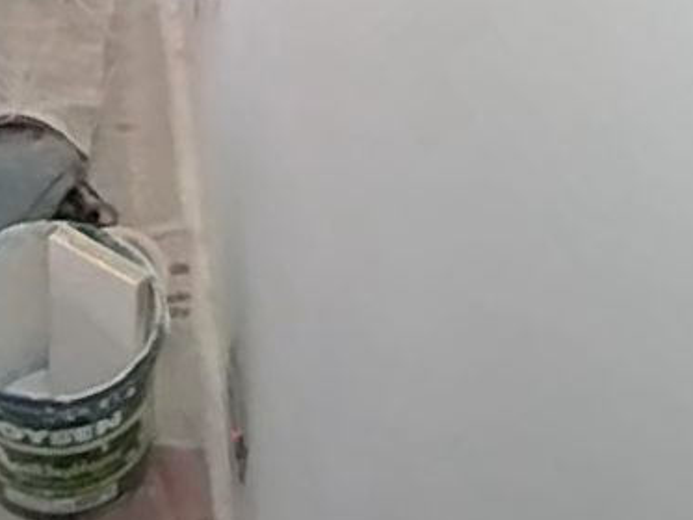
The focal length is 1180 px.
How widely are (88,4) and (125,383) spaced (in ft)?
2.255

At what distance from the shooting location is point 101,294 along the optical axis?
42.38 inches

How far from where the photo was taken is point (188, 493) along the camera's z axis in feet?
3.601

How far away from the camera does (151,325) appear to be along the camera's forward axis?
3.054ft

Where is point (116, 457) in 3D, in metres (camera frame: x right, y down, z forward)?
(-0.196, 0.168, 0.989)

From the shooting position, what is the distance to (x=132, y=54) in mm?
1437

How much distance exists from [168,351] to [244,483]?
0.230m

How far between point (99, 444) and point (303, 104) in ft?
1.042

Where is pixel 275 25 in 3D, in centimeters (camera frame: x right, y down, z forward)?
(-5.9, -18.9, 99.1)

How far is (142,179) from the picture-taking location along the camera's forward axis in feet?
4.412

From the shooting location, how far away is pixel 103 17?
4.708ft

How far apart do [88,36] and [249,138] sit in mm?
483

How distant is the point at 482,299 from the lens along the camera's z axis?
706 millimetres

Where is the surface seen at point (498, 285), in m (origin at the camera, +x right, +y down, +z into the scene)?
(0.085, 0.016, 0.701)

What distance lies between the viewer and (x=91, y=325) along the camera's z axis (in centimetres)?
107.3

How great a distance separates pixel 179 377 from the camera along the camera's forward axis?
1.196 m
